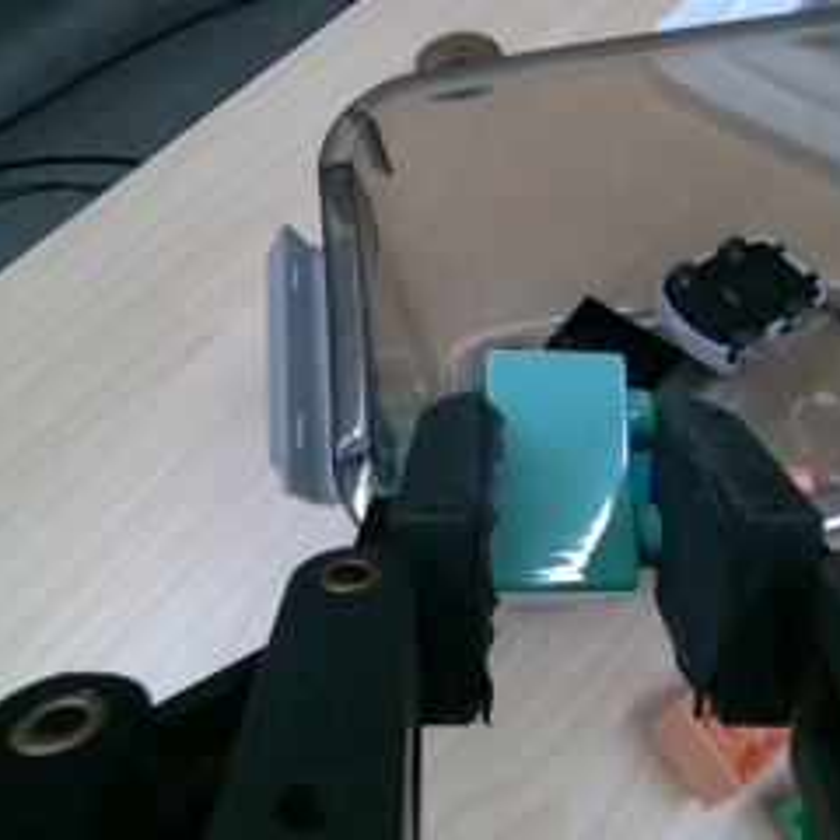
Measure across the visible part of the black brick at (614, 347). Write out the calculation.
True size ≈ 4.6 cm
Edge pixels: (569, 321), (665, 378)
Size in pixels = √((665 − 569)² + (378 − 321)²) = 112 px
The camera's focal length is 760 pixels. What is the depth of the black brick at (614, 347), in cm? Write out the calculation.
Distance = focal length × true size ÷ size in pixels = 760 × 4.6 ÷ 112 = 31.2 cm
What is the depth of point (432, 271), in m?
0.313
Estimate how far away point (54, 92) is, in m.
1.354
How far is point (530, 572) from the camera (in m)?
0.098
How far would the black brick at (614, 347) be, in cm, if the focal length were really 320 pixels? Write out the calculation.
Distance = focal length × true size ÷ size in pixels = 320 × 4.6 ÷ 112 = 13.1 cm
